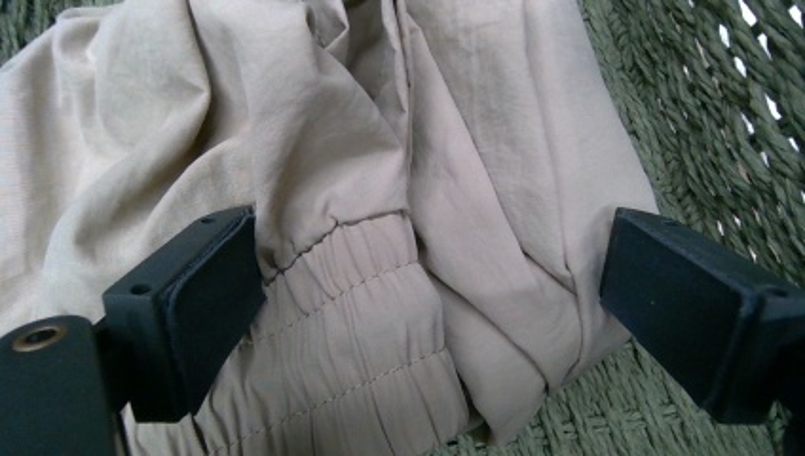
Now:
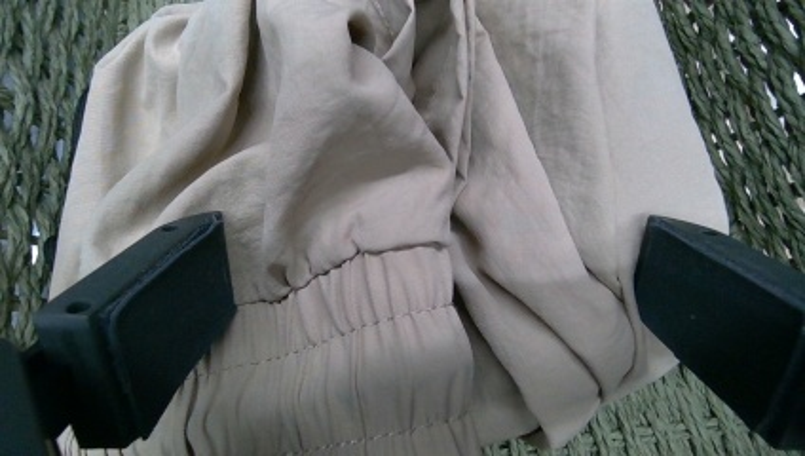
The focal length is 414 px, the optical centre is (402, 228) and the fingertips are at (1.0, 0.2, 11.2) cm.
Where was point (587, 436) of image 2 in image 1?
[538, 429]
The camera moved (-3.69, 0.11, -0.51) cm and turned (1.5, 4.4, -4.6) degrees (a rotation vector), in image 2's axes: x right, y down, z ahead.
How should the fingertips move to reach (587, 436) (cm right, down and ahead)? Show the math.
In image 1: (538, 429)
Lens distortion: small
With the camera's turn undone = (538, 429) rotated by (-1.5, -4.4, 4.6) degrees = (488, 447)
Parallax in x = 488 - 587 = -99 px
Pixels from centre = 488 - 402 = 86 px
Depth = (focal length * move right - pixels from centre * move ahead) / parallax = (414 * (-3.69) - 86 * (-0.51)) / (-99) = (-1527.66 - (-43.86)) / (-99) = -1483.8 / (-99) = 15.0 cm
Right of the camera = (x - centre x) * depth / focal length = (587 - 402) * 15.0 / 414 = 6.7 cm
Down from the camera = (y - centre y) * depth / focal length = (436 - 228) * 15.0 / 414 = 7.5 cm
Offset = (right, down, depth) - fingertips = (6.7, 7.5, 15.0) - (1.0, 0.2, 11.2) = (5.7, 7.3, 3.8) cm
Between the fingers? no
